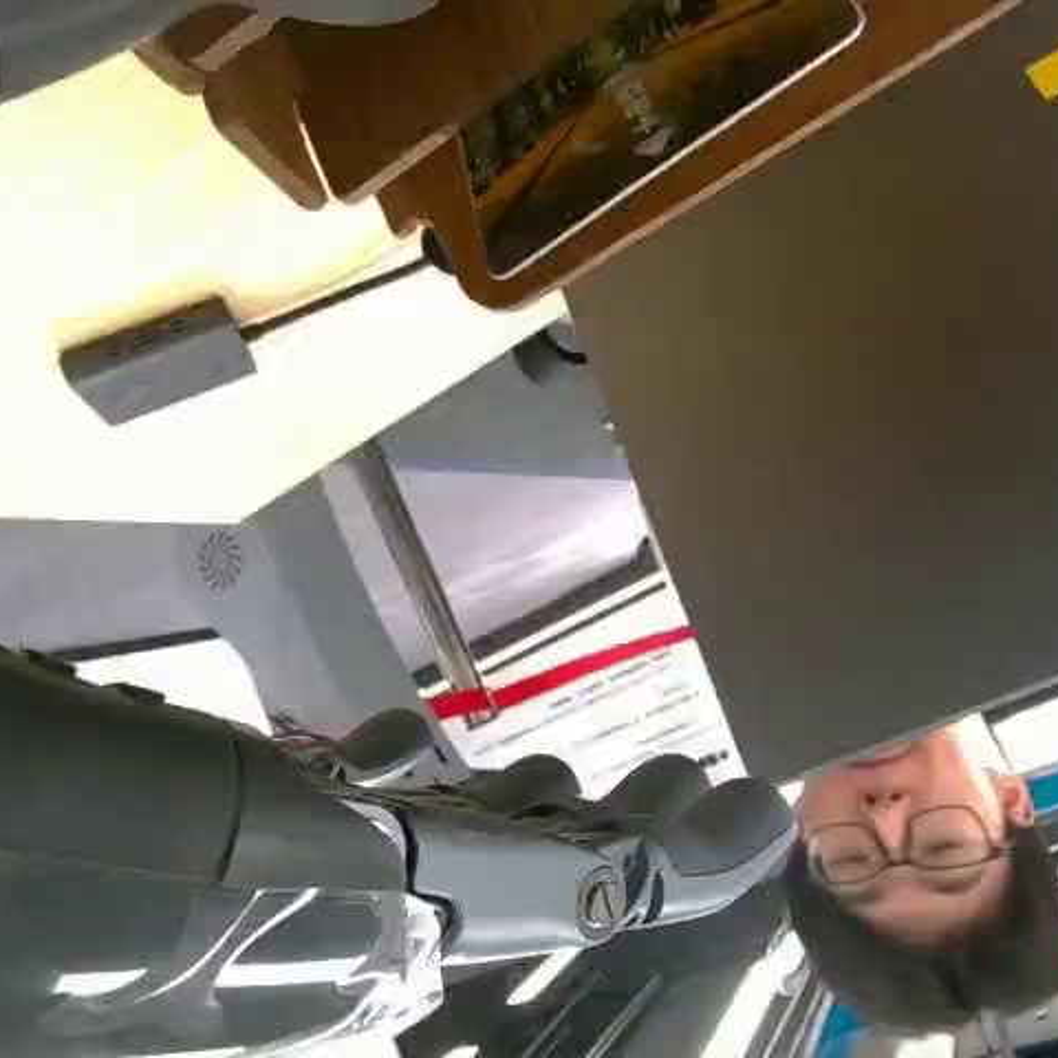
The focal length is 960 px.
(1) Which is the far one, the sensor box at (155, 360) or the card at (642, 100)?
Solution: sensor box
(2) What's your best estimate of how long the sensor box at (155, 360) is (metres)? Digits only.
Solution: 0.069
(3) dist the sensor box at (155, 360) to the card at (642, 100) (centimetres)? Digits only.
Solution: 31.1
